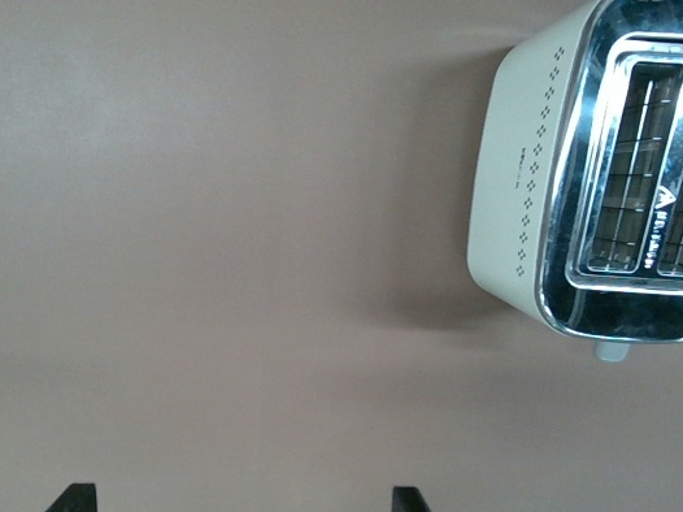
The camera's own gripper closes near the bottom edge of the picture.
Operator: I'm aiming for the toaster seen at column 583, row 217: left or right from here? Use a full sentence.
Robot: The lateral correction needed for the toaster seen at column 583, row 217 is to the right.
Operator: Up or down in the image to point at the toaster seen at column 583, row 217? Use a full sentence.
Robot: In the camera picture, the jaws need to travel toward the toaster seen at column 583, row 217 by going up.
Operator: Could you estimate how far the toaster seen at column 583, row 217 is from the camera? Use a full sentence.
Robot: The distance between the lens and the toaster seen at column 583, row 217 is 35.4 cm.
